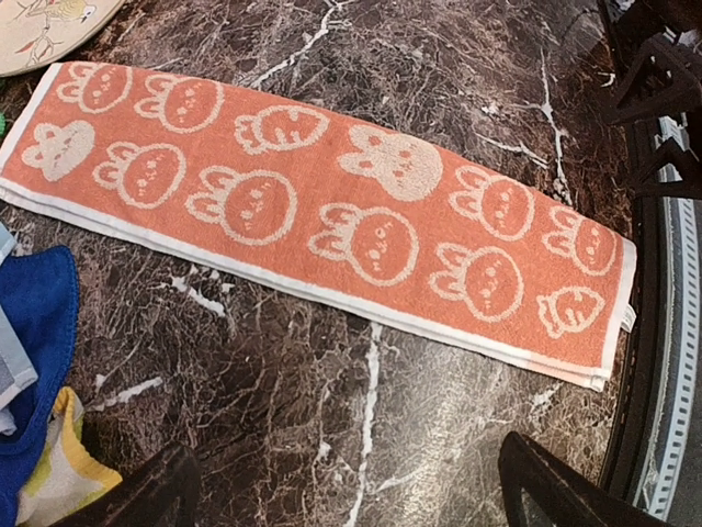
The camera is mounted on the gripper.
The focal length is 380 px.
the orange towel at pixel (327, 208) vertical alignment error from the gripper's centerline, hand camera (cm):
2.6 up
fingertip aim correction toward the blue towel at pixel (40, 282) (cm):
19.6 to the left and 0.1 up
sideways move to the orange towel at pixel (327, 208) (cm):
1.2 to the left
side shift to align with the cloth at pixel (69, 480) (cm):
14.8 to the left
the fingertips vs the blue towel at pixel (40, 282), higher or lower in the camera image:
lower
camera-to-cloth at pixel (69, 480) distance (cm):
14.1
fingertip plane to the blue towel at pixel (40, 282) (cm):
10.3
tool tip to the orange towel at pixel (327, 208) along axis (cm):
16.0
